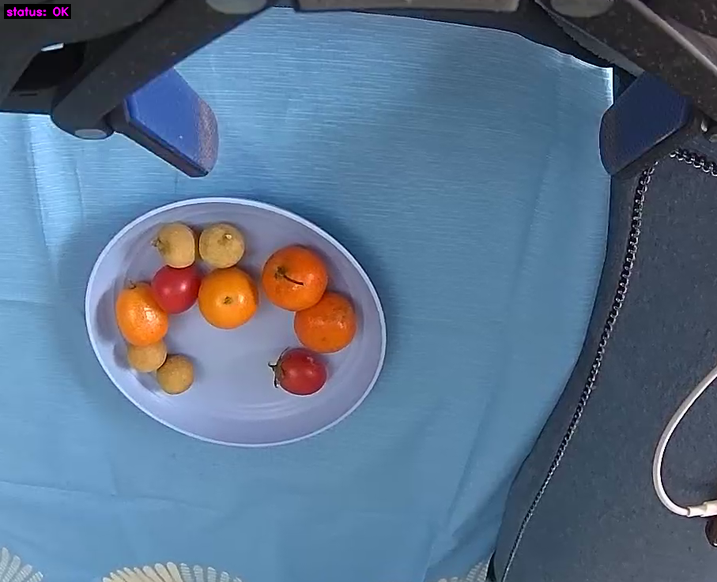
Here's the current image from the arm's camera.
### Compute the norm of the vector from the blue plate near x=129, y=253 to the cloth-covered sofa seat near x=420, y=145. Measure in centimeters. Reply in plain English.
Straight-line distance, the blue plate near x=129, y=253 to the cloth-covered sofa seat near x=420, y=145: 19 centimeters.

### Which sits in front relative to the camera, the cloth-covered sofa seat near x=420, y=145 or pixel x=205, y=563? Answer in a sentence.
Looking at the cloth-covered sofa seat near x=420, y=145 and pixel x=205, y=563, what sits nearer the lens is the cloth-covered sofa seat near x=420, y=145.

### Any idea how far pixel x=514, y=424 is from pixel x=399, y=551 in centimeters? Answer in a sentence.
A straight line from pixel x=514, y=424 to pixel x=399, y=551 would be 21 centimeters long.

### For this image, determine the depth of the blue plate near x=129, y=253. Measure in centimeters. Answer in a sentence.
The distance between the camera and the blue plate near x=129, y=253 comes out to 34 centimeters.

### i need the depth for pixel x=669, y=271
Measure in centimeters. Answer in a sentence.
From the viewpoint of this photo, pixel x=669, y=271 is 29 centimeters away.

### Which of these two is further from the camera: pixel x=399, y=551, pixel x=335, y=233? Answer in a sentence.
Of the pair pixel x=399, y=551 and pixel x=335, y=233, the one farther out is pixel x=399, y=551.

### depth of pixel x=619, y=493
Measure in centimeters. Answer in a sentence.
From the look of it, pixel x=619, y=493 is 34 centimeters from the camera.

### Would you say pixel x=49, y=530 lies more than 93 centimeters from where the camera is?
No.

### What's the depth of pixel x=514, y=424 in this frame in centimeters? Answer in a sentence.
Measured from the camera, pixel x=514, y=424 is 42 centimeters away.

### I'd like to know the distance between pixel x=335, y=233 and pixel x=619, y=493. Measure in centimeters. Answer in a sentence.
Measured in 3D, the distance from pixel x=335, y=233 to pixel x=619, y=493 is 25 centimeters.

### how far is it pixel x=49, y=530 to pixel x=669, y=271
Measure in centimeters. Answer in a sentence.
In the real scene, pixel x=49, y=530 and pixel x=669, y=271 are separated by 60 centimeters, point to point.

